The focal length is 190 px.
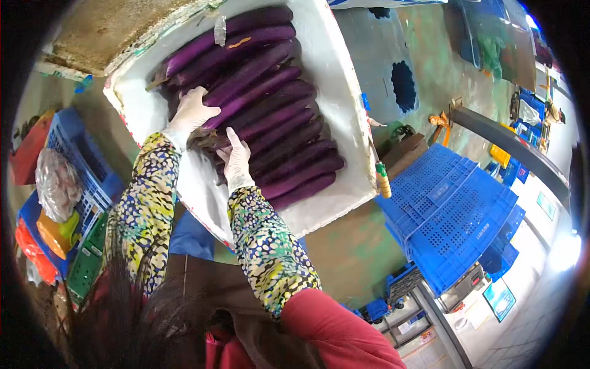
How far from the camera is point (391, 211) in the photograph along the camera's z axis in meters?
0.807

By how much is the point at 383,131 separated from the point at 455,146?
1016 mm

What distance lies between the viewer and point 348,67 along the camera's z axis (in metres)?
0.303

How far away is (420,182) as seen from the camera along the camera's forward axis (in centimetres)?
79.5

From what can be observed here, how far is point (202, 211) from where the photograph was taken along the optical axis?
15.57 inches

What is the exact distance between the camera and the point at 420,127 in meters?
0.994

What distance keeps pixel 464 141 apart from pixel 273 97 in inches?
71.81

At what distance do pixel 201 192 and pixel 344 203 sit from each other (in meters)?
0.380

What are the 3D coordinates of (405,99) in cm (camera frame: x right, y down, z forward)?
(52.0, -41.9, 71.2)

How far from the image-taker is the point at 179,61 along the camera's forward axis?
0.281 m

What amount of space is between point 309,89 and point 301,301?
21.19 inches

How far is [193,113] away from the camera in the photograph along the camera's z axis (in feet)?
0.987

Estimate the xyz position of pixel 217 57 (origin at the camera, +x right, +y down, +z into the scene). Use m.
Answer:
(-0.169, -0.282, 0.310)

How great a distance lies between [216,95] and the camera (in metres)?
0.356

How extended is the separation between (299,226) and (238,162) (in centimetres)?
24.8

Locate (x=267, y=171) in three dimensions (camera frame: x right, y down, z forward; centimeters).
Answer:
(-8.7, -4.8, 56.2)

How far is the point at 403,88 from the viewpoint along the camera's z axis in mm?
680
